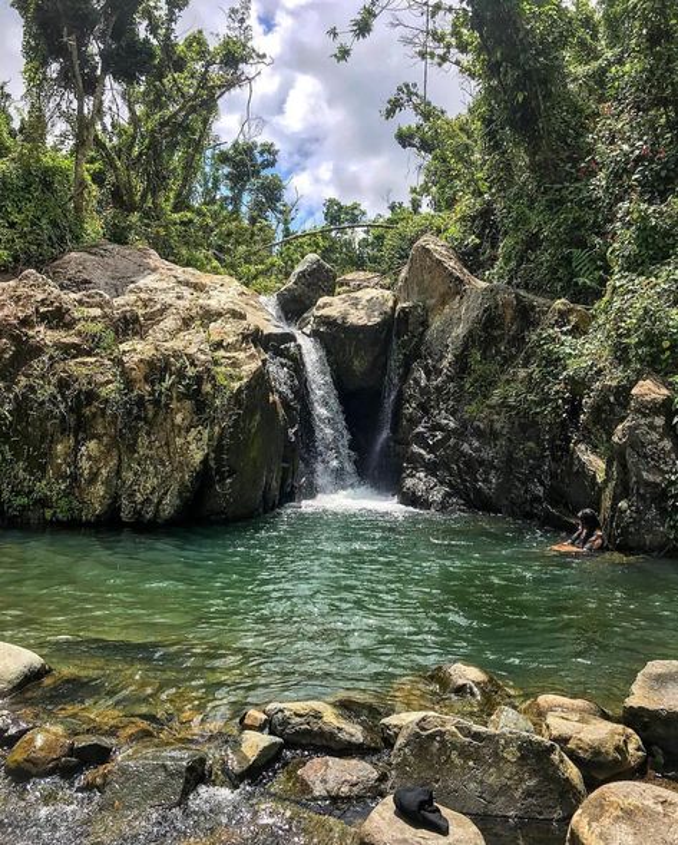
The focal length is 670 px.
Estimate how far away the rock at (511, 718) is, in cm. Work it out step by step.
Edges: (487, 724), (534, 728)
Actual size ≈ 37.8 cm
Size in pixels = √((534 − 487)² + (728 − 724)²) = 47 px
Depth = focal length × actual size ÷ size in pixels = 670 × 37.8 ÷ 47 = 538.9 cm
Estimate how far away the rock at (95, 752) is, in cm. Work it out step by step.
Edges: (71, 751), (114, 751)
Actual size ≈ 32.3 cm
Size in pixels = 114 − 71 = 43 px
Depth = focal length × actual size ÷ size in pixels = 670 × 32.3 ÷ 43 = 503.3 cm
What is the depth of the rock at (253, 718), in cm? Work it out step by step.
Edges: (239, 720), (268, 720)
Actual size ≈ 24.2 cm
Size in pixels = 268 − 239 = 29 px
Depth = focal length × actual size ÷ size in pixels = 670 × 24.2 ÷ 29 = 559.1 cm
